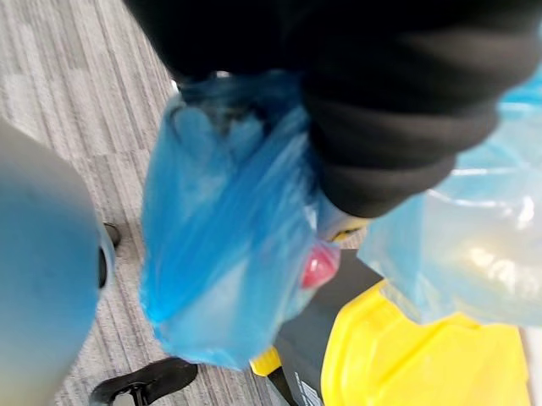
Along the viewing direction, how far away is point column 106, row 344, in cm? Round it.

Close to 54 centimetres.

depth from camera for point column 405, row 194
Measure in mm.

That's 66 millimetres.

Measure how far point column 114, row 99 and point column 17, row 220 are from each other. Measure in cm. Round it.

The distance is about 64 centimetres.

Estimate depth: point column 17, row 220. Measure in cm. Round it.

Roughly 9 centimetres.

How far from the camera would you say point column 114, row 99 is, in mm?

Maybe 593 millimetres.

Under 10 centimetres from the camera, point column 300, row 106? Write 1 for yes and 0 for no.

1

